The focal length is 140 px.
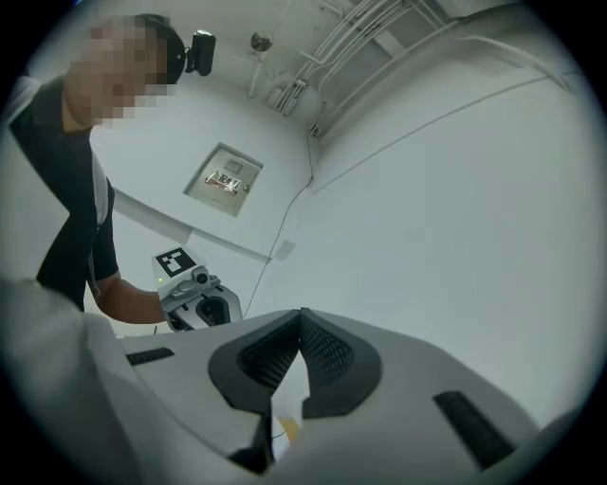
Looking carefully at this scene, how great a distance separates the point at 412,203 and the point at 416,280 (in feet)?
0.90

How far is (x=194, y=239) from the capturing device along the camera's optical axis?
952mm

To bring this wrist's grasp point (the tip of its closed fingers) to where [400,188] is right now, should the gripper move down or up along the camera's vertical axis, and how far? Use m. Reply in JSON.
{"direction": "up", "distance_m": 0.262}

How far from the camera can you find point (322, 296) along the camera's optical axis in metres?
0.64

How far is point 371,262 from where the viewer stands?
19.84 inches

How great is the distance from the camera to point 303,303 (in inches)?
28.79

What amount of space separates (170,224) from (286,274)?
42.00 inches

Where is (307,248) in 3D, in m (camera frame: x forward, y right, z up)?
(0.939, 0.028, -0.053)

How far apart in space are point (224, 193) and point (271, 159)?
570 mm

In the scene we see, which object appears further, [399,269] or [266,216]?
[266,216]

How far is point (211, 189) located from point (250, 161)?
0.45 meters

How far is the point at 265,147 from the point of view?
126.2 centimetres

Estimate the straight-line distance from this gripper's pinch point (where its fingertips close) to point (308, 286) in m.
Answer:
0.69

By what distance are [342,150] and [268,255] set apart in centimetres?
110.6

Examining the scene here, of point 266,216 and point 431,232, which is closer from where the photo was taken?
point 431,232

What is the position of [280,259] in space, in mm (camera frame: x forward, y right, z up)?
(1183, -194, -155)

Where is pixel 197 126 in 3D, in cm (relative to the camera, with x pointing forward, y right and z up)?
(95.0, -99.6, 107.8)

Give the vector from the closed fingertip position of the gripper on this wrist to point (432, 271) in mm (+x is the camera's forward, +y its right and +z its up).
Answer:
(201, 359, -31)

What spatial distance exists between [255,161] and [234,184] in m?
0.30

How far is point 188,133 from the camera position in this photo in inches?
35.80

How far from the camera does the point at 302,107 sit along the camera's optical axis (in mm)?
1299

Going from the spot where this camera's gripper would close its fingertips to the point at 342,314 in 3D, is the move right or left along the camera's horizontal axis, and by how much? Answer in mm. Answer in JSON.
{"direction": "right", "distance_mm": 159}

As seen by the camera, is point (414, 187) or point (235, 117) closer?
point (414, 187)

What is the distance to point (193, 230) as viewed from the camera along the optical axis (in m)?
0.95

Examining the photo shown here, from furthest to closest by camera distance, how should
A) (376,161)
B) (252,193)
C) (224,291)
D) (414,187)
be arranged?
(252,193) > (376,161) > (414,187) > (224,291)

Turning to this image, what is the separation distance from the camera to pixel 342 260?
63.6cm

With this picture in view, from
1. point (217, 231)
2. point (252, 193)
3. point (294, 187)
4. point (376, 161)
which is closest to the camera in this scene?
point (376, 161)
